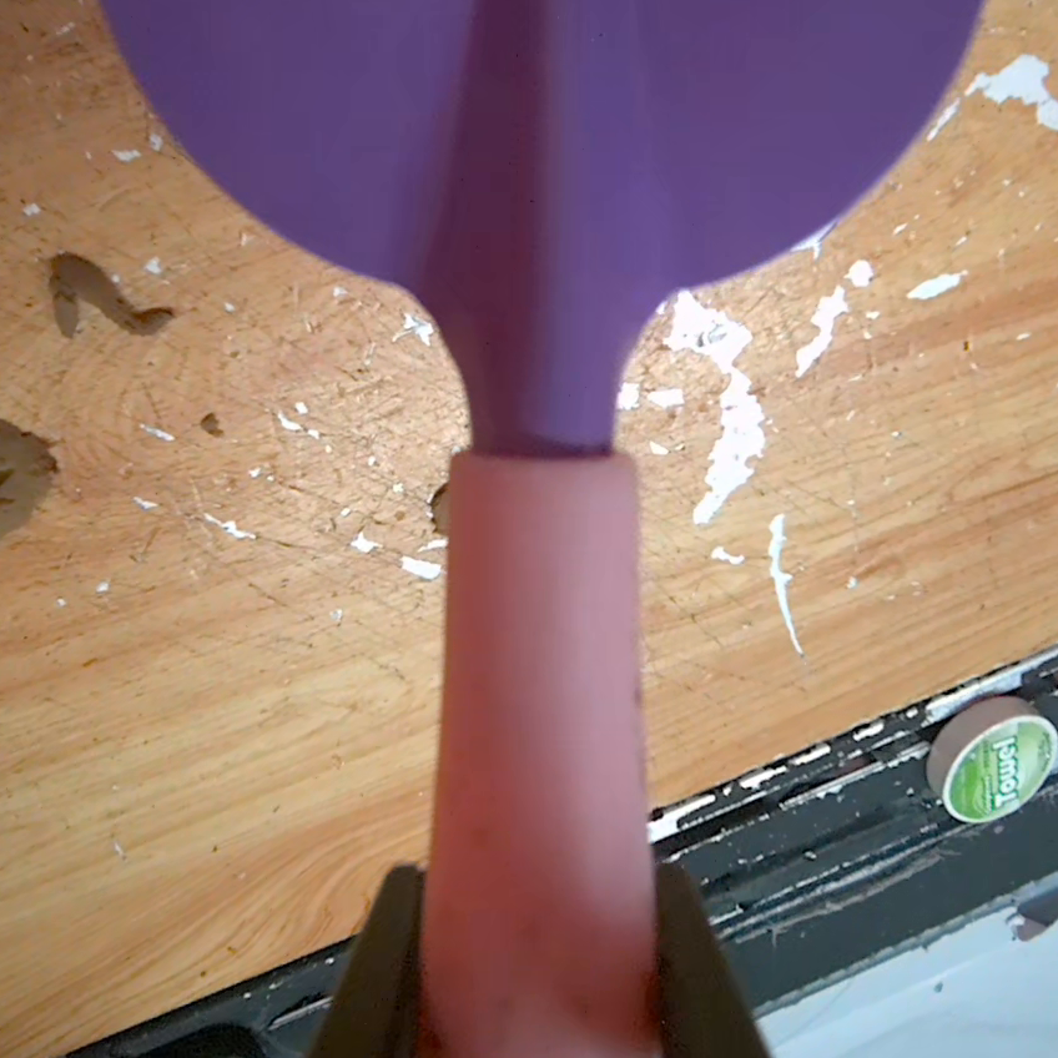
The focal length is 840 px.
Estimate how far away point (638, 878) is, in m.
0.07
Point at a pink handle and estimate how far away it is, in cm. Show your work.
Pixel: (539, 942)
Opposite edges: (433, 832), (645, 832)
Size in pixels = 645 - 433 = 212 px
Physical size ≈ 1.7 cm
Distance from the camera = focal length · physical size / size in pixels = 840 · 1.7 / 212 = 6.7 cm
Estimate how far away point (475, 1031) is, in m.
0.06
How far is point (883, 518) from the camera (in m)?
0.24
